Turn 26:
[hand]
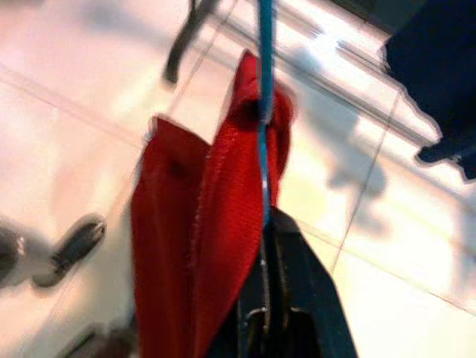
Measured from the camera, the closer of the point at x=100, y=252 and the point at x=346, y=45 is the point at x=100, y=252.
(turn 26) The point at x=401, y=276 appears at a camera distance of 78.7cm.
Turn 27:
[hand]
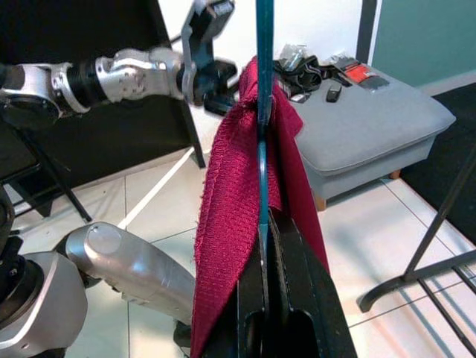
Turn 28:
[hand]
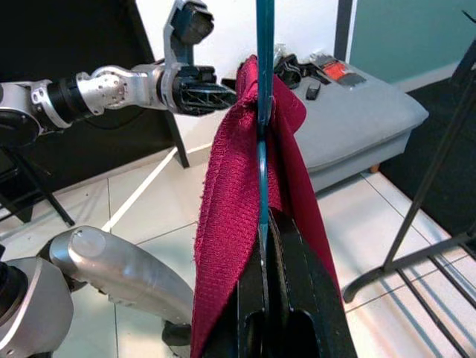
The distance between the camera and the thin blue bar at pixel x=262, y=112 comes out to 10.6cm.
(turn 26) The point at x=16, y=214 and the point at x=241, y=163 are 78.5cm apart.
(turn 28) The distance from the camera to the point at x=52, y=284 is 37.7cm.
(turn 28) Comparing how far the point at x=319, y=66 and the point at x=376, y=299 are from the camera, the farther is the point at x=319, y=66.
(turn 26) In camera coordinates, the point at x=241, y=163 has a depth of 8.6cm.
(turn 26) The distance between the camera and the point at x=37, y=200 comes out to 68.7cm.
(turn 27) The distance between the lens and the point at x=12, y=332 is 30.0cm.
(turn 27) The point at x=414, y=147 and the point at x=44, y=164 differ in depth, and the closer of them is the point at x=414, y=147.
